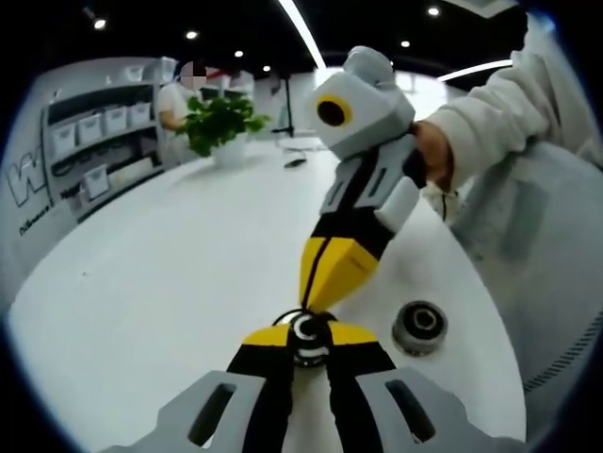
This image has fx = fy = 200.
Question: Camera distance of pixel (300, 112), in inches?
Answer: 178.2 inches

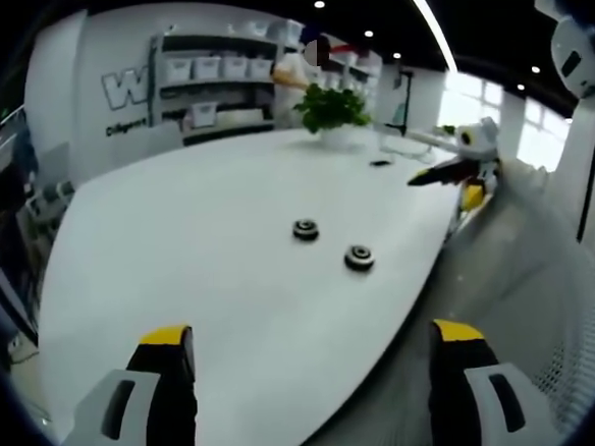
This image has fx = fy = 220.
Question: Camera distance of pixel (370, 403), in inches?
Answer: 5.4 inches

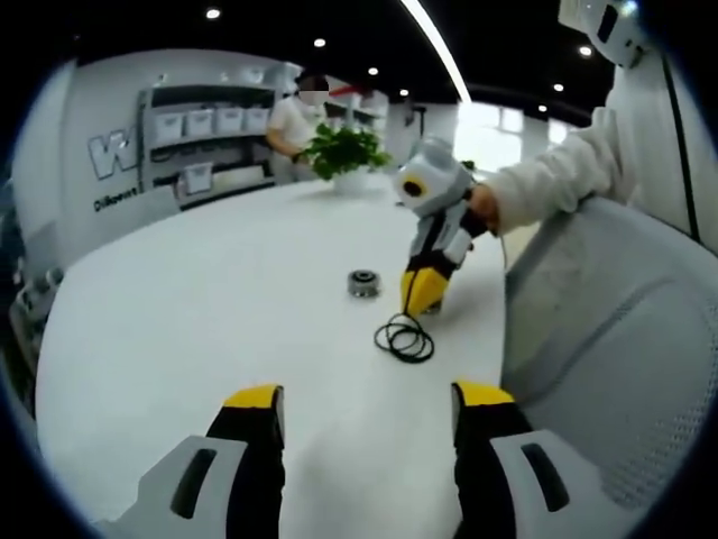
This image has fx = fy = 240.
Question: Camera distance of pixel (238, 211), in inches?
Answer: 28.7 inches

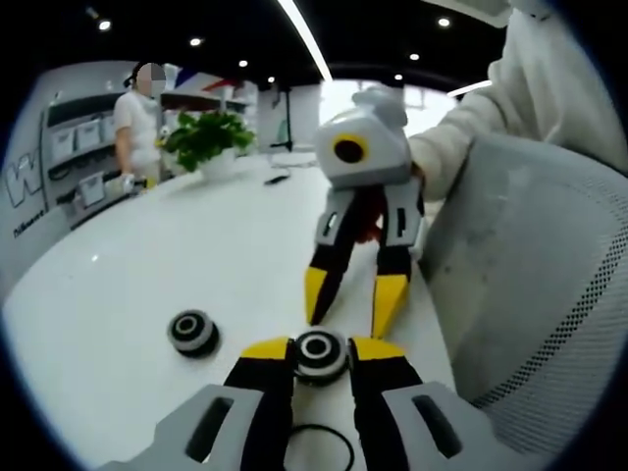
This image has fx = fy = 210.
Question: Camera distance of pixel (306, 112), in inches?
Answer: 177.8 inches

